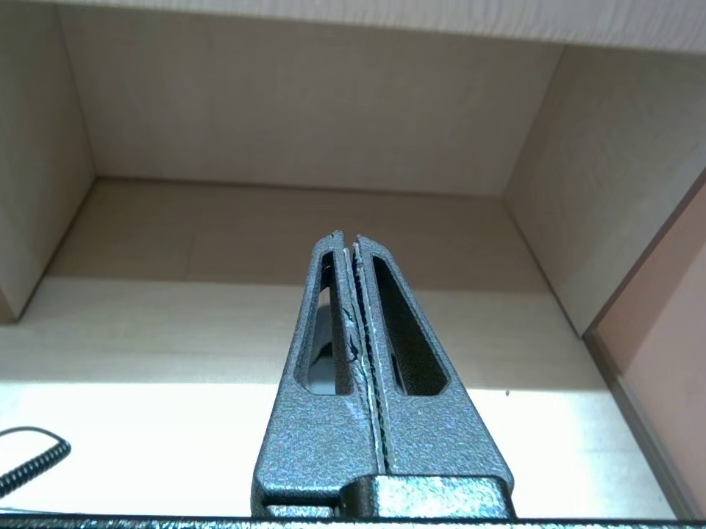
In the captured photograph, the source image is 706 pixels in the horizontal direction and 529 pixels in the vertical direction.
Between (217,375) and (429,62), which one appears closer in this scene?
(217,375)

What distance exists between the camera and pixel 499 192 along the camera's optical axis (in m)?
1.404

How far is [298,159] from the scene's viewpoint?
4.161ft

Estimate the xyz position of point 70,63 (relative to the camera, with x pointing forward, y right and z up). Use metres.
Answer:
(1.044, -0.655, 0.468)

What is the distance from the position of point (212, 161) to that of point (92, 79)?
33.7cm

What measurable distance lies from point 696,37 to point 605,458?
66.9 cm

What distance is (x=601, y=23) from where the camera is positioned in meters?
0.609

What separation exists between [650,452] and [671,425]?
0.216 ft

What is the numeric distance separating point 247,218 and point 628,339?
2.860 ft

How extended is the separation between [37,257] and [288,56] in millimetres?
711

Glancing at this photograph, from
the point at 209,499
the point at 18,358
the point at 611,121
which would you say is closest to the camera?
the point at 209,499

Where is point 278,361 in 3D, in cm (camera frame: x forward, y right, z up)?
(91.5, -14.6, -18.7)

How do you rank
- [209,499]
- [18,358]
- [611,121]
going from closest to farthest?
[209,499] < [18,358] < [611,121]

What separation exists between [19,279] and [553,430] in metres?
1.048

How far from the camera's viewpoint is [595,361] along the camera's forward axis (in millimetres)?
1019

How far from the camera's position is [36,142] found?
0.909 m

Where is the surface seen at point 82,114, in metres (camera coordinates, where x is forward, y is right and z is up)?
(1.124, -0.673, 0.373)

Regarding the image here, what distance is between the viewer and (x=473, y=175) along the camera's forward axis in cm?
135.8

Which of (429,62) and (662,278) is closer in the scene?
(662,278)

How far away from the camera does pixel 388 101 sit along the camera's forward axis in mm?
1191

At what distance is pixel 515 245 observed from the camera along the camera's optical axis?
4.158ft

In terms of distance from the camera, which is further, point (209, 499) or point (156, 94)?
point (156, 94)

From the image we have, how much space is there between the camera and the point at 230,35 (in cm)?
104.7
